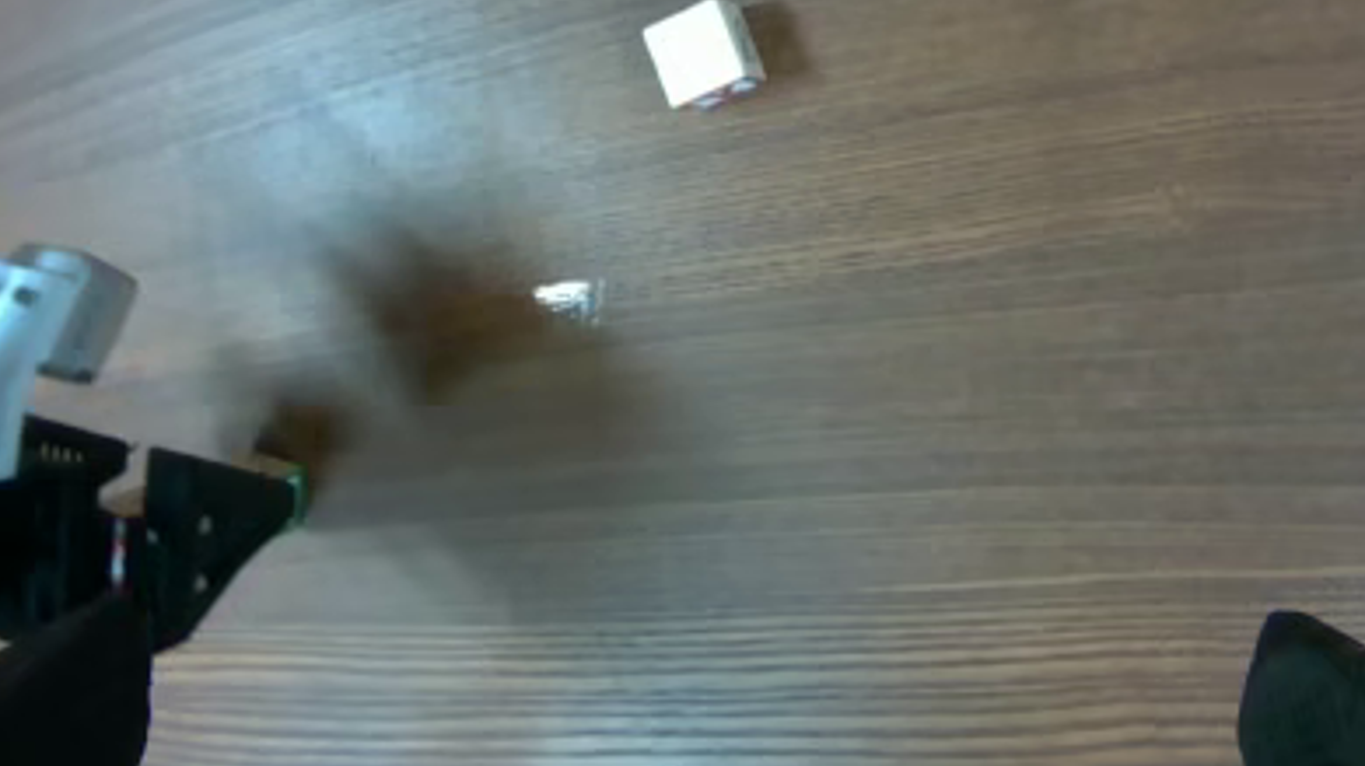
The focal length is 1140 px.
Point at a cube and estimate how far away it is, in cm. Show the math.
Location: (701, 43)
Edge pixels: (658, 73), (749, 38)
Apparent span = √((749 - 658)² + (73 - 38)²) = 97 px
Physical span ≈ 3.5 cm
Distance = focal length · physical span / apparent span = 1140 · 3.5 / 97 = 41.1 cm
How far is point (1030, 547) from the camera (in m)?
0.41
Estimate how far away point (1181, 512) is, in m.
0.39
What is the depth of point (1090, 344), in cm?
39.5
